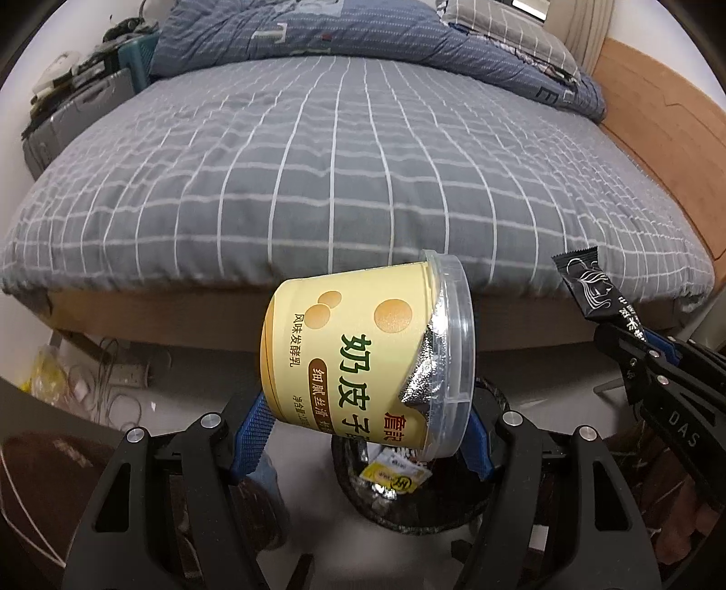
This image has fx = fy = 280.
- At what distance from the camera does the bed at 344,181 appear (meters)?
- Roughly 0.224 m from the viewpoint.
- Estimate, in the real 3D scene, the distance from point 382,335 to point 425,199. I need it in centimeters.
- My estimate is 17.9 cm.
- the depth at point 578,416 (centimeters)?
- About 60.9 cm.
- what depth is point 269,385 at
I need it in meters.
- That's 0.090 m.
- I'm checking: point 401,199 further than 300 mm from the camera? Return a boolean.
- false
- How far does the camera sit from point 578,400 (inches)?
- About 25.1 in.
